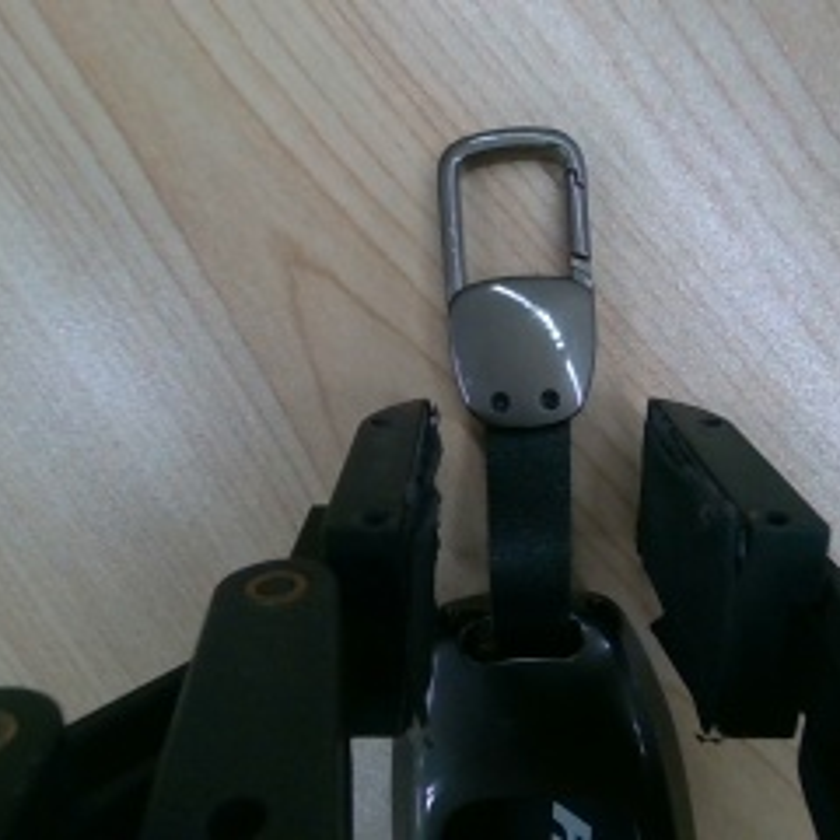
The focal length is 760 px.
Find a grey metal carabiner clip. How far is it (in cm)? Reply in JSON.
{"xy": [519, 316], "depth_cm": 10.5}
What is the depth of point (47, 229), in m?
0.120
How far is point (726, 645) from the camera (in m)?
0.072
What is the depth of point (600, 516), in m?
0.115
